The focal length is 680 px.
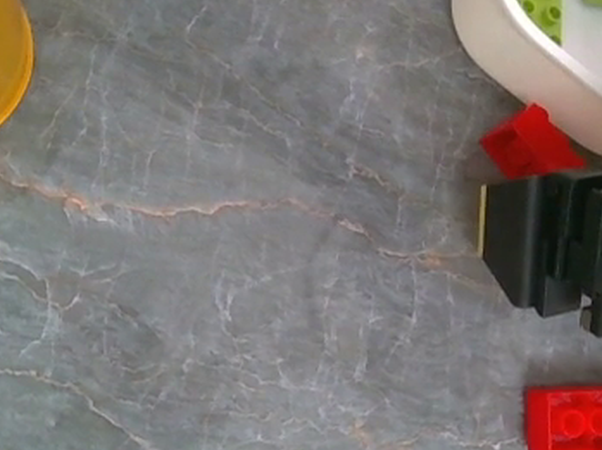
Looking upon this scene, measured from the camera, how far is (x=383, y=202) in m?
0.325

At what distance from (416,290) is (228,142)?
0.366ft

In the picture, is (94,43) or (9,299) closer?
(9,299)

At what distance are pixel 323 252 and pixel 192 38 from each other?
11.2cm

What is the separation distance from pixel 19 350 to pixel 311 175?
5.59 inches

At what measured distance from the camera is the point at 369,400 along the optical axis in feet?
1.014

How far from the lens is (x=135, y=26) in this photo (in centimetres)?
30.9

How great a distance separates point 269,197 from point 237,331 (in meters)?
0.062

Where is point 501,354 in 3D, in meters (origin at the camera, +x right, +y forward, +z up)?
(0.100, 0.328, -0.065)

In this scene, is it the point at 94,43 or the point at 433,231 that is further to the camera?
the point at 433,231

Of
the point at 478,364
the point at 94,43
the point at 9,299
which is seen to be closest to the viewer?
the point at 9,299

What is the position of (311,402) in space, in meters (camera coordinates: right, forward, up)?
(0.005, 0.303, -0.080)

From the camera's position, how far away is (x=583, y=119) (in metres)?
0.313

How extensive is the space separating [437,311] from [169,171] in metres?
0.140

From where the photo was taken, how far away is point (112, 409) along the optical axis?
283mm

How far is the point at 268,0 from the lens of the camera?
0.325 meters

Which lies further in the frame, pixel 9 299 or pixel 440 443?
pixel 440 443

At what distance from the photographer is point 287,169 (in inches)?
12.43

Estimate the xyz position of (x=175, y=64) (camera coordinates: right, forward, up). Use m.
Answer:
(-0.055, 0.310, 0.071)

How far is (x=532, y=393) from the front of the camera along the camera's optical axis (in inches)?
12.61

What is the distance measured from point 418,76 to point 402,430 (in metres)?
0.173

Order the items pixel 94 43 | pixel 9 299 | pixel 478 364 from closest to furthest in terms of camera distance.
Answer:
pixel 9 299, pixel 94 43, pixel 478 364

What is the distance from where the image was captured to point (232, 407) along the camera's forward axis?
0.965 ft
